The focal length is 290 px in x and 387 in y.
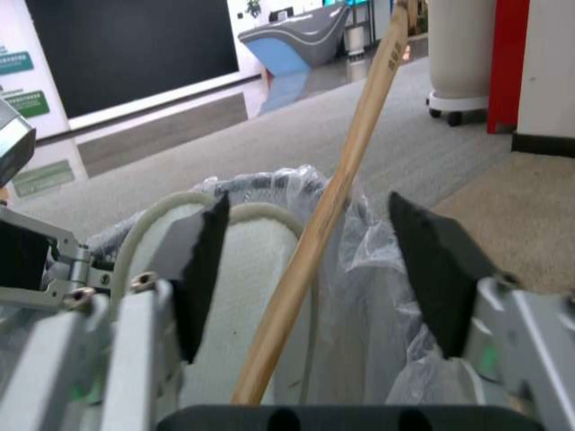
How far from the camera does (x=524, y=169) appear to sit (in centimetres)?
94.6

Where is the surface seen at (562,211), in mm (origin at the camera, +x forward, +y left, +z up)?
(731, -694, 2)

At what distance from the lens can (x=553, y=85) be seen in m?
0.944

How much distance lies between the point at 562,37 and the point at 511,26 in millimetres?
282

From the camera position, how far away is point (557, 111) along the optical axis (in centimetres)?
94.8

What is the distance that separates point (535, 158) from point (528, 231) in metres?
0.437

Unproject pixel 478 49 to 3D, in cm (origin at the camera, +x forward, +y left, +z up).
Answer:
(131.8, -86.8, 56.0)

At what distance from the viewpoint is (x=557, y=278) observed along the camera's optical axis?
0.569m

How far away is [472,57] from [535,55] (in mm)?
402

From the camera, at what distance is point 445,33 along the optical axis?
1374 millimetres

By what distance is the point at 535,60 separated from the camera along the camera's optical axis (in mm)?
966

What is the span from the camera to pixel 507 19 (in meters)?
1.147

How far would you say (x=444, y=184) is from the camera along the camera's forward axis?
0.972 meters

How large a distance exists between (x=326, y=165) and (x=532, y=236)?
819 millimetres

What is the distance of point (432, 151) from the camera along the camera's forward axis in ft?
4.063

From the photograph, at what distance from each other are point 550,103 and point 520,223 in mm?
470

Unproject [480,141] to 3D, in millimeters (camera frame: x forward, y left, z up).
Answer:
(1224, -813, 227)
